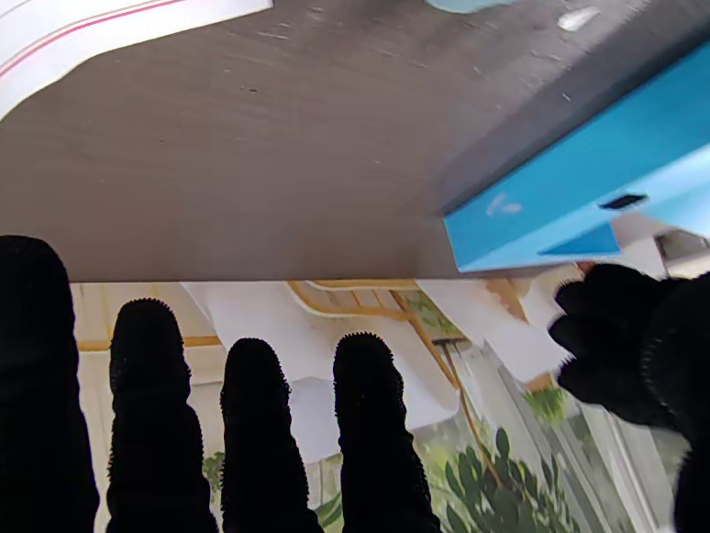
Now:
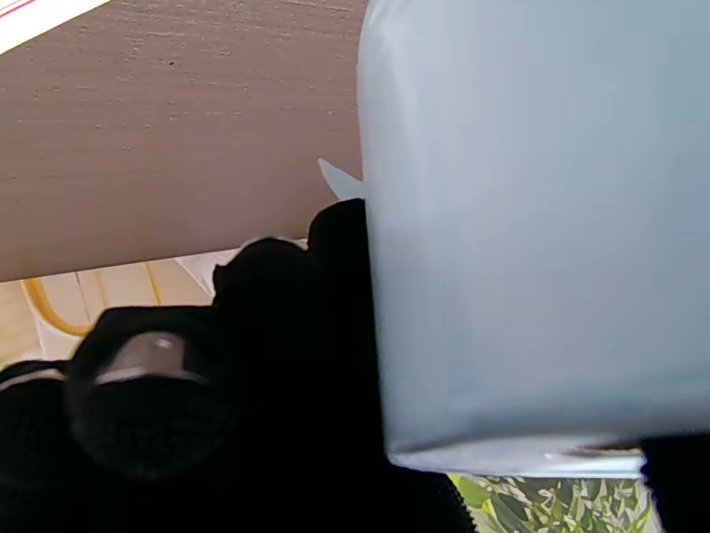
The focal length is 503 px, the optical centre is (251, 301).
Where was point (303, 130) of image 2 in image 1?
[345, 176]
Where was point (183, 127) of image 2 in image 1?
[238, 155]
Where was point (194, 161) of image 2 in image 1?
[236, 189]
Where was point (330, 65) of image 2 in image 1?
[392, 118]
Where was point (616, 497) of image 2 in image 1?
out of view
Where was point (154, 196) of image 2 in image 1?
[186, 219]
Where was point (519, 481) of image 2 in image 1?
out of view
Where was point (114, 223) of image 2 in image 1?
[137, 240]
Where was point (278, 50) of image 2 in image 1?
[352, 96]
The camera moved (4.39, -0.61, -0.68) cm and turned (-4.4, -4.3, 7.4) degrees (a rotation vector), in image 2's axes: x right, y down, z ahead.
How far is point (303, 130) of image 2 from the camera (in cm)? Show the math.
In image 1: (345, 176)
Lens distortion: small
Corrected for the turn = (345, 176) rotated by (4.4, 4.3, -7.4) degrees = (367, 118)
Disparity in x = 367 - 303 = 64 px
Pixels from centre = 367 - 251 = 116 px
Depth = (focal length * move right - pixels from centre * move ahead) / disparity = (503 * 4.39 - 116 * (-0.68)) / 64 = (2208.17 - (-78.88)) / 64 = 2287.05 / 64 = 35.7 cm
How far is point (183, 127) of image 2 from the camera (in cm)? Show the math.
In image 1: (238, 155)
Lens distortion: small
Corrected for the turn = (238, 155) rotated by (4.4, 4.3, -7.4) degrees = (254, 113)
Disparity in x = 254 - 183 = 71 px
Pixels from centre = 254 - 251 = 3 px
Depth = (focal length * move right - pixels from centre * move ahead) / disparity = (503 * 4.39 - 3 * (-0.68)) / 71 = (2208.17 - (-2.04)) / 71 = 2210.21 / 71 = 31.1 cm
